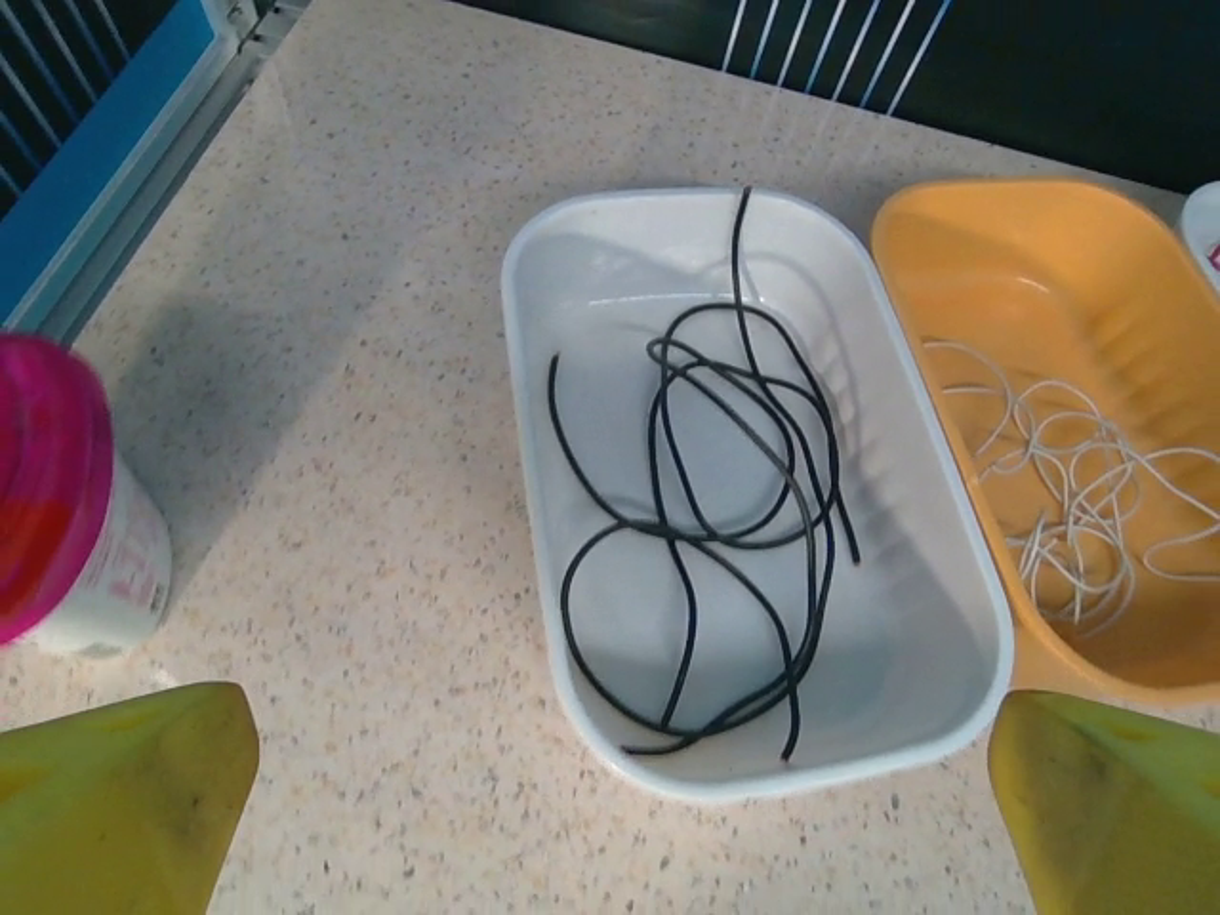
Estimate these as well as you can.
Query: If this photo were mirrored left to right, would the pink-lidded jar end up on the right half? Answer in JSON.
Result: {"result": "yes"}
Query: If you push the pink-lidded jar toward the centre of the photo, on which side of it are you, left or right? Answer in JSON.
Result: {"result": "left"}
